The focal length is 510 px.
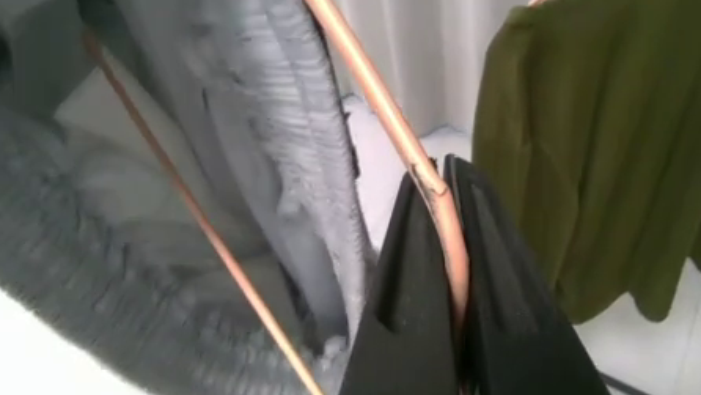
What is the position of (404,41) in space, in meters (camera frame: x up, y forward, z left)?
(0.439, 1.418, -0.153)

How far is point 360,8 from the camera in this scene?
1473 millimetres

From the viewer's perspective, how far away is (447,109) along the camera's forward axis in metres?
1.591

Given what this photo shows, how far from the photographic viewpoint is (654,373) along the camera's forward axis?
1.021m

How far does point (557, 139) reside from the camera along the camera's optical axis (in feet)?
1.385

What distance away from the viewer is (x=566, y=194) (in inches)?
18.12

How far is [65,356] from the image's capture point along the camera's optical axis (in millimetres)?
1347

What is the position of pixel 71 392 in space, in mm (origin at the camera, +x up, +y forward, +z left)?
(-464, 1275, 662)

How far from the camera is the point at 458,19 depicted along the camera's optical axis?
1315mm

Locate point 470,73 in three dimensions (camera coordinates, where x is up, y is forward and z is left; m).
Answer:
(0.349, 1.396, -0.336)

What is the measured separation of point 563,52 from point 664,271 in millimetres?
379

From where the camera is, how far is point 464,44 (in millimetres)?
1352

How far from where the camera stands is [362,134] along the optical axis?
67.45 inches
